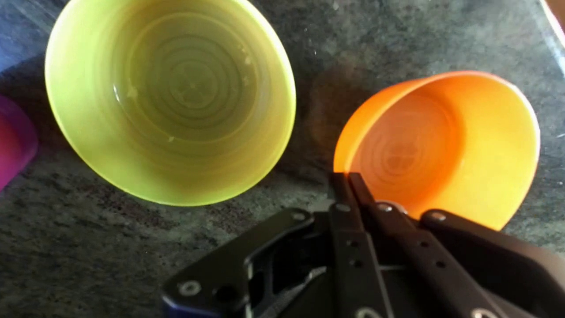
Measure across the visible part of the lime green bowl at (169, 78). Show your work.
Physical size ≈ 11.7 cm
Edges: (50, 102), (295, 102)
Size in the image = 295 − 50 = 245 px
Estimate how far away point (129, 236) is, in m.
0.259
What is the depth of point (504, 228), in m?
0.280
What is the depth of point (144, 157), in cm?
19.6
